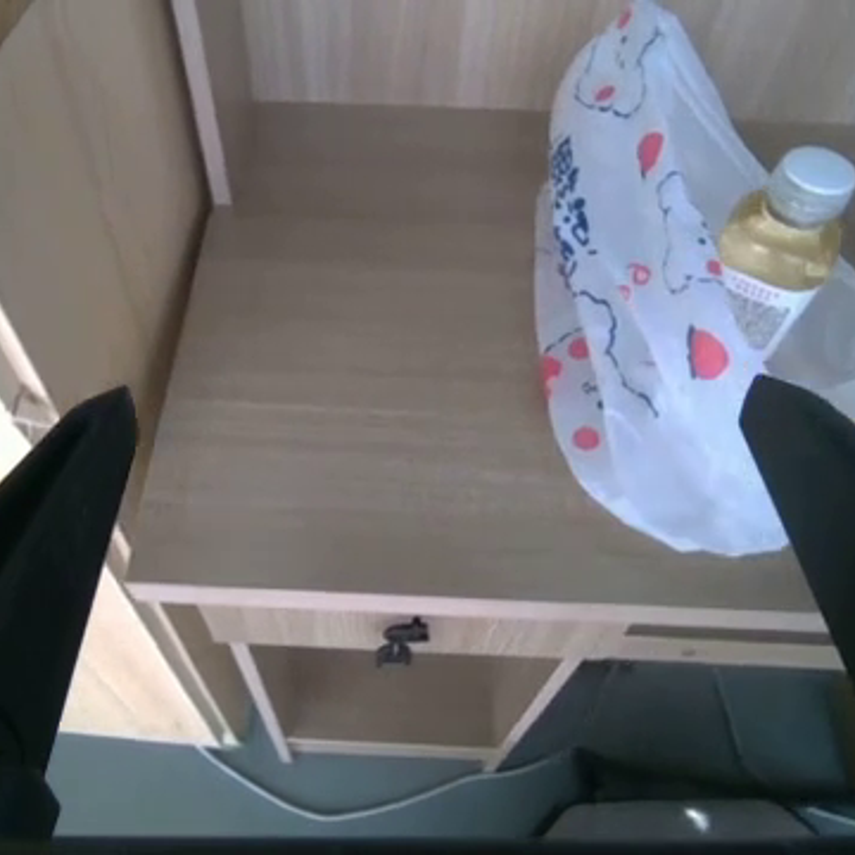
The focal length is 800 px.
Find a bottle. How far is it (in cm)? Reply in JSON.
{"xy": [782, 233], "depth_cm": 42.6}
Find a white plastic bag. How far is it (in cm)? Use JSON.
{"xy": [651, 364], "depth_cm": 45.6}
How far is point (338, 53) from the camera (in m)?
0.685
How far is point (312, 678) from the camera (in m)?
1.042
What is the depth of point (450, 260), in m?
0.619
